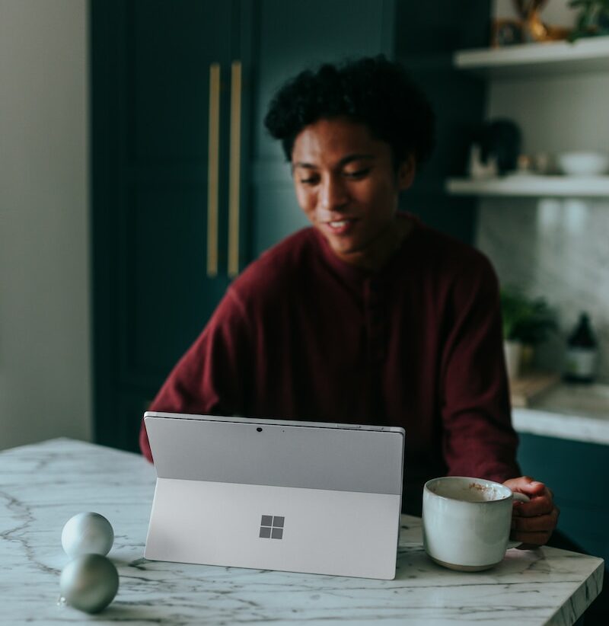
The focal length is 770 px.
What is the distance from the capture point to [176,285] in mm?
2732

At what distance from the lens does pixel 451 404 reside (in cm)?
145

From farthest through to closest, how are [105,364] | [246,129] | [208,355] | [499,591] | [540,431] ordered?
[105,364] → [246,129] → [540,431] → [208,355] → [499,591]

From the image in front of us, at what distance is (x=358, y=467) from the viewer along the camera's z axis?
94 centimetres

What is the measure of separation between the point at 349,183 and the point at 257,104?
45.7 inches

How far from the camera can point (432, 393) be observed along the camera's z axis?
58.9 inches

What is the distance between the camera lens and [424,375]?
1501 mm

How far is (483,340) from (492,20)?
1486 millimetres

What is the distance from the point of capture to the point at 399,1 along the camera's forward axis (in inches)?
82.4

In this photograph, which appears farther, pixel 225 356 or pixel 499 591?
pixel 225 356

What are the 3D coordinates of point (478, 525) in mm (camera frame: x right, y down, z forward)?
(205, 250, 907)

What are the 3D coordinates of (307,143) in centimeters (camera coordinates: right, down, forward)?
(0, -31, 141)

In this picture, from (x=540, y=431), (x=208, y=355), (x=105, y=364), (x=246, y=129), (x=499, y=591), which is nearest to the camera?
(x=499, y=591)

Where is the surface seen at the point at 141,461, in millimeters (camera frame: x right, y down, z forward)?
(-290, 263, 1364)

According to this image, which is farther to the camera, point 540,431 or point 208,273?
point 208,273

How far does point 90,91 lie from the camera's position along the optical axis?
287 cm

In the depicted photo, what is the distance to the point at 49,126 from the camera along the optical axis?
283cm

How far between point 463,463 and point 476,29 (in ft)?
5.42

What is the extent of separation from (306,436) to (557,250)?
1.83 m

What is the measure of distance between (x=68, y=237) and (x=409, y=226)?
175cm

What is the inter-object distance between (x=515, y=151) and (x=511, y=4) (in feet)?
1.58

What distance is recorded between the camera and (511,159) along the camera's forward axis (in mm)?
2467

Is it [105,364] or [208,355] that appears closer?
[208,355]
